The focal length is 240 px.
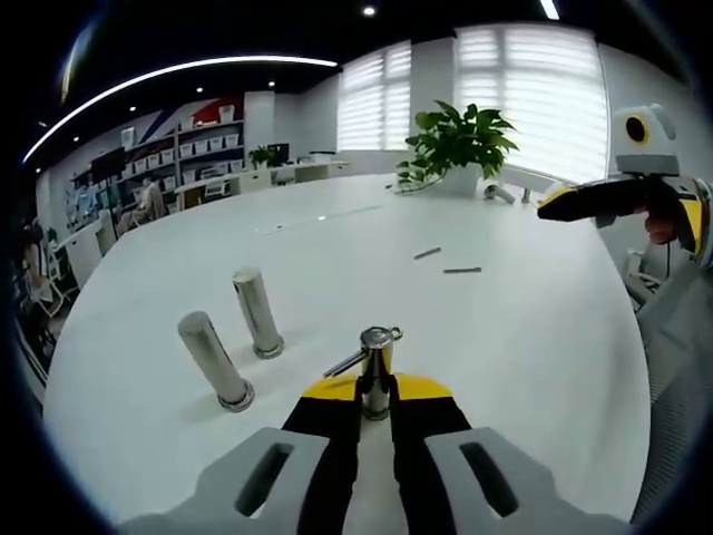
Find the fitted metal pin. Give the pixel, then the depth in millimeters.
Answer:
(378,361), 94 millimeters

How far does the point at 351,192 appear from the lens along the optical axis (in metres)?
0.738

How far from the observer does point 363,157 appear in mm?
3403

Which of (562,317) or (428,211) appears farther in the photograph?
(428,211)

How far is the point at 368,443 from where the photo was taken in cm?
10.4

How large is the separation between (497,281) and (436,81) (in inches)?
117.29

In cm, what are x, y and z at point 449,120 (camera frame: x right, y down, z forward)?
(27.8, -54.1, 68.6)

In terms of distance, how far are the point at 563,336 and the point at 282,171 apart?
4.716 m

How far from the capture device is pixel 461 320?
197 mm

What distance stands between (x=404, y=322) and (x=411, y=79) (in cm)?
330.7

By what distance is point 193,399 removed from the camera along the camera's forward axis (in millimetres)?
108

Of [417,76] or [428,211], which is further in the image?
[417,76]

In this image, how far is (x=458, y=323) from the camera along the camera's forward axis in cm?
19.3

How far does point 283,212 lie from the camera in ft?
1.699

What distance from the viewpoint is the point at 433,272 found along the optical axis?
0.897ft

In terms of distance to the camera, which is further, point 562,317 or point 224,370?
point 562,317

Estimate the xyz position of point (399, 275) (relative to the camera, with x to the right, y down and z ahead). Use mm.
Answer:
(31, 5, 266)

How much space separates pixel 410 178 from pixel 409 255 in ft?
1.548
